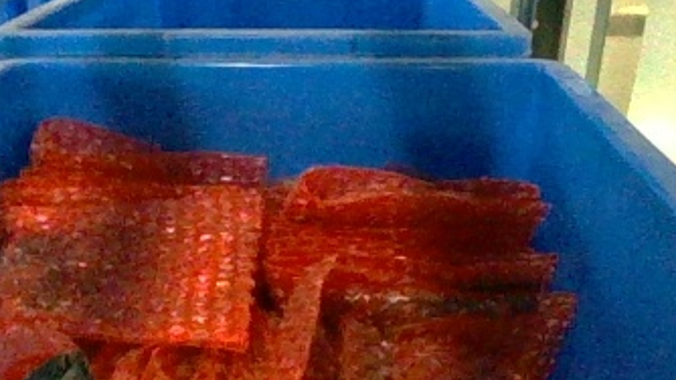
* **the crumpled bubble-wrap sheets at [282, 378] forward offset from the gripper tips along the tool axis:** 0.16 m.
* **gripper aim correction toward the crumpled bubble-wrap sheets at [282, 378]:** 0.03 m to the left / 0.15 m down.
